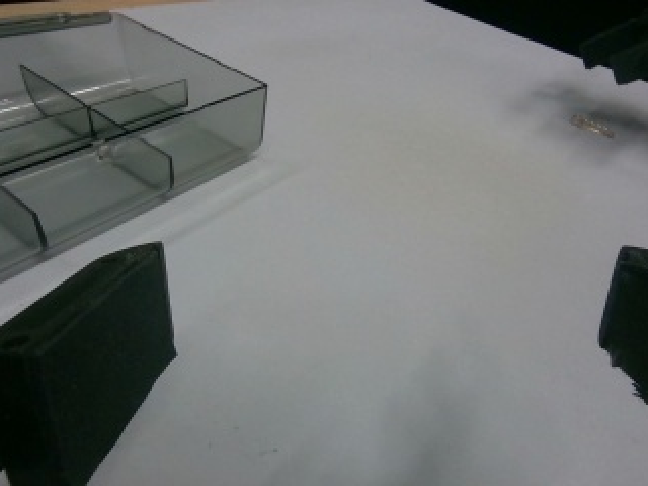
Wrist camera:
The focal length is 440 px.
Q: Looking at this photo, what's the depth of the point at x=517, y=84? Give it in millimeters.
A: 427 millimeters.
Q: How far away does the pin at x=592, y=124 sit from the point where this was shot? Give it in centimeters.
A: 37.8 centimeters.
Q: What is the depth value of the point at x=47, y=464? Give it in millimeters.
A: 62 millimeters.
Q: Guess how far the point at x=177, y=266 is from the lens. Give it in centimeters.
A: 18.6 centimeters.
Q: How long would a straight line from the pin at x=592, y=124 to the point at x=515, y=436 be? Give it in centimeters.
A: 33.5 centimeters.
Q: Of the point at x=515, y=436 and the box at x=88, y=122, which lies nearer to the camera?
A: The point at x=515, y=436.
